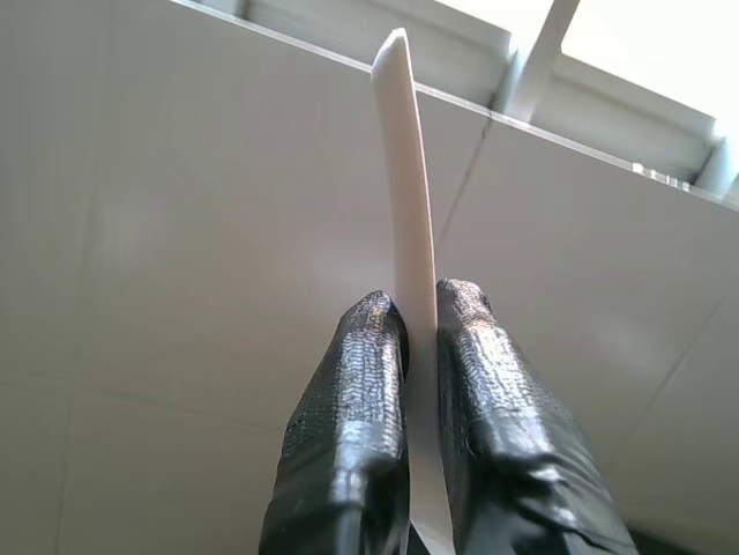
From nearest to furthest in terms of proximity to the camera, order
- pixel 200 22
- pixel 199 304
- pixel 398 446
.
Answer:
pixel 398 446
pixel 200 22
pixel 199 304

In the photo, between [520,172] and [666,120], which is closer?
[520,172]

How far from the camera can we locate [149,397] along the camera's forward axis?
35.3 centimetres

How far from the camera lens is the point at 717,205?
305mm

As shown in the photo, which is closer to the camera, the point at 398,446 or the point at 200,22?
the point at 398,446

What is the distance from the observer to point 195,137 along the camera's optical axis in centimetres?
27.0

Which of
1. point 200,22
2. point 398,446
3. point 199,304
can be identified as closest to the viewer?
point 398,446

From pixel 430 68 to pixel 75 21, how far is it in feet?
0.728

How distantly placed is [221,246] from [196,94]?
92mm

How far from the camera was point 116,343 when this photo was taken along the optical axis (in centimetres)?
33.1

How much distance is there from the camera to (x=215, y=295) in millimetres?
315

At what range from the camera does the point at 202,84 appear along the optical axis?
0.845ft

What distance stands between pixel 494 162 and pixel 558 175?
4.2 centimetres

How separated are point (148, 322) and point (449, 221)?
0.217 meters

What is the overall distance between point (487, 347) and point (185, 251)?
0.270 metres

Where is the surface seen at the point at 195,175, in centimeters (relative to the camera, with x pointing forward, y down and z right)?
(27.9, -5.8, -10.4)

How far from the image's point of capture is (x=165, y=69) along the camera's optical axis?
9.98 inches

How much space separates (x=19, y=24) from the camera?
0.241 m

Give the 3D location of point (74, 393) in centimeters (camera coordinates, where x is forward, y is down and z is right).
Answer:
(35.1, 9.2, -22.2)

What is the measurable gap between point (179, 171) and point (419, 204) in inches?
9.31

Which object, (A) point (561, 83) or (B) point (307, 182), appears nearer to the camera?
(B) point (307, 182)

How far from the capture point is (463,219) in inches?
11.65

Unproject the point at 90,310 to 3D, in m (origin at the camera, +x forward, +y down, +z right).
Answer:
(0.319, 0.026, -0.191)
